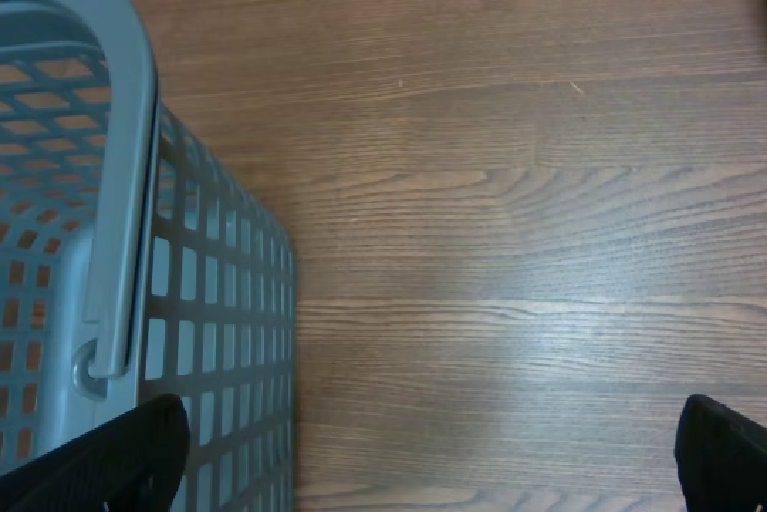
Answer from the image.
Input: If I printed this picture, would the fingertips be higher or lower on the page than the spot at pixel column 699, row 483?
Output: Higher.
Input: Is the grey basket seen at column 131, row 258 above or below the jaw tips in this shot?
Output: Above.
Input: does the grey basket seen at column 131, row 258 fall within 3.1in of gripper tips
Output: No.
